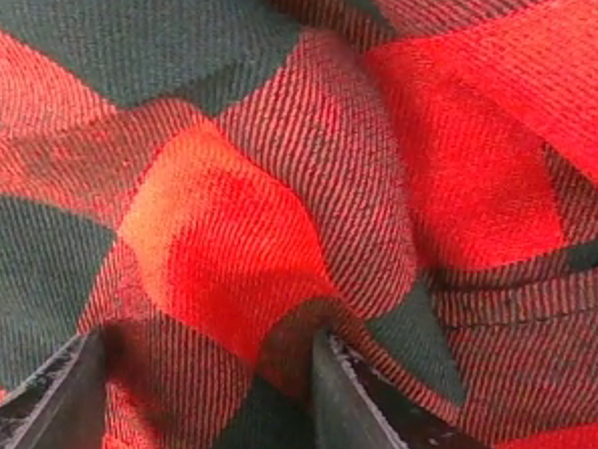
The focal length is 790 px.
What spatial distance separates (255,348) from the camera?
13.1 centimetres

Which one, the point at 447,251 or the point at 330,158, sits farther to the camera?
the point at 447,251

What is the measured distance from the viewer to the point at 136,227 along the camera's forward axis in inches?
4.73

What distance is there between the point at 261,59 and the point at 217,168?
0.058 feet

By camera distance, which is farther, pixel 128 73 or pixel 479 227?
pixel 479 227

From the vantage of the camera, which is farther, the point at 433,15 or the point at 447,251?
the point at 447,251

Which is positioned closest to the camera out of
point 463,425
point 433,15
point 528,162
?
point 433,15

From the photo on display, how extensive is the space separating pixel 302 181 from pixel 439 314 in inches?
1.53

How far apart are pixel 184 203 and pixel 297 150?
1.9 cm

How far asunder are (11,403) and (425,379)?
6.8 cm

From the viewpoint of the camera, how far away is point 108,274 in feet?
0.41

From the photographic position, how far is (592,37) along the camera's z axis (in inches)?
3.83

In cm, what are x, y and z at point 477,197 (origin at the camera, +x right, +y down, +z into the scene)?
(2.7, -0.4, 12.6)

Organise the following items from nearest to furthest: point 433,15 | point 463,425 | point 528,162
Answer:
point 433,15 < point 528,162 < point 463,425

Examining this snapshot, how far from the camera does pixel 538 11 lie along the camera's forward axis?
3.82 inches

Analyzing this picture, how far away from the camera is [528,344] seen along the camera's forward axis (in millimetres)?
135

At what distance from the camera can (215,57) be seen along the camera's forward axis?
0.342ft

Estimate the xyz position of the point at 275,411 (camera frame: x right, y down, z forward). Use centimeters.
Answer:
(-0.4, 3.3, 13.8)

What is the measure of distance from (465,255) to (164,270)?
4.9 centimetres

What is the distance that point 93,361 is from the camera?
0.418ft

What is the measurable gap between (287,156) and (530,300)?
51mm

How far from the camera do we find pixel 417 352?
132 mm

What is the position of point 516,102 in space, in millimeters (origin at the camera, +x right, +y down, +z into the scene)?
(28, -16, 108)
